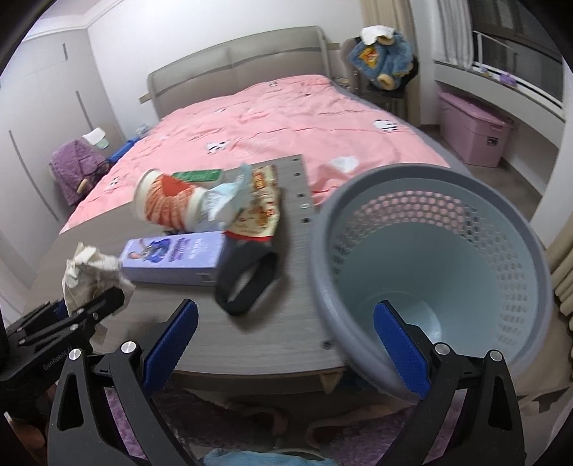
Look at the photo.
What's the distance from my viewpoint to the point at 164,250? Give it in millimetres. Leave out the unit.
201

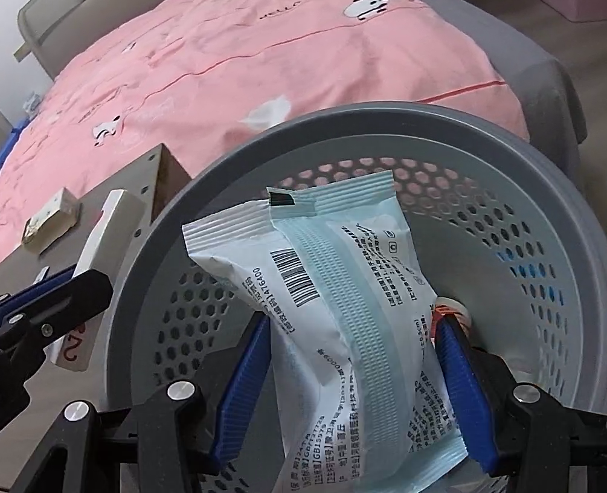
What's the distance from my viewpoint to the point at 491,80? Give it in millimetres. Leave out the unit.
389

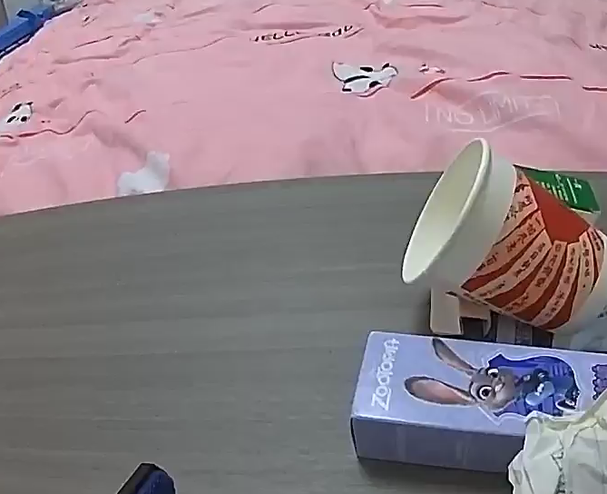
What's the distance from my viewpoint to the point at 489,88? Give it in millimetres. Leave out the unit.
567

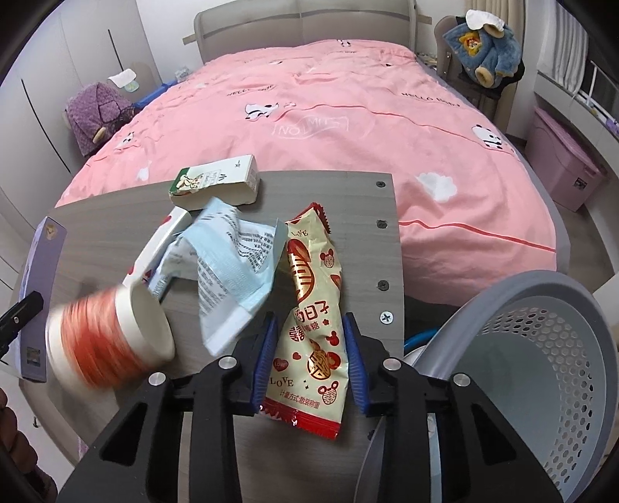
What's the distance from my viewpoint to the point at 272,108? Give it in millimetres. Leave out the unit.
461

